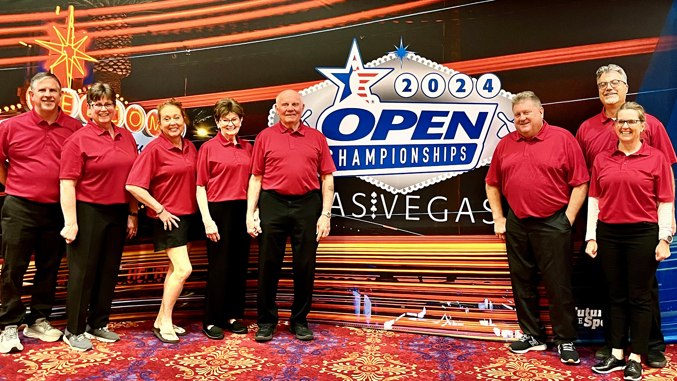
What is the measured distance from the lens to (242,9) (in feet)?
13.7

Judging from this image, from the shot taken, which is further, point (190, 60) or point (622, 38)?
point (190, 60)

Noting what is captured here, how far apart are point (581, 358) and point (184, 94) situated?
352 centimetres

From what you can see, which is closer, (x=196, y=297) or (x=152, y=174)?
(x=152, y=174)

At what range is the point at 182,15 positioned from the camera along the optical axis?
425cm

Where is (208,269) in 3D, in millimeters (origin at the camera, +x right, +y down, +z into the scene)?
(-945, 574, 3762)

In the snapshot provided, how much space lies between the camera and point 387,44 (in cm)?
397

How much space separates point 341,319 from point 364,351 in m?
0.62

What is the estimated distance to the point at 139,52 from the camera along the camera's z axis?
13.9 ft

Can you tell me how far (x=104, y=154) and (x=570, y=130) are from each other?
10.5ft

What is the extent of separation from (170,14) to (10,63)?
4.24 ft

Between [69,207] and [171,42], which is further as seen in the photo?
[171,42]

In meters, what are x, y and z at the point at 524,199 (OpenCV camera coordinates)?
(1.19, 0.06, 3.30)

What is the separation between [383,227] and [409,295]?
55cm

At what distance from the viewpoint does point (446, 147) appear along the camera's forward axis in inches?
152

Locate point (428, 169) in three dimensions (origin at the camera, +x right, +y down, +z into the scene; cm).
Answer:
(68, -16, 391)

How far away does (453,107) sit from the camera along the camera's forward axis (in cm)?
386

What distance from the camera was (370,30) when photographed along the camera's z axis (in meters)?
3.99

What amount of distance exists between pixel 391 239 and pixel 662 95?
6.96ft

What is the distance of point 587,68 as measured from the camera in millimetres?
3605

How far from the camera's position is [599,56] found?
3585 millimetres
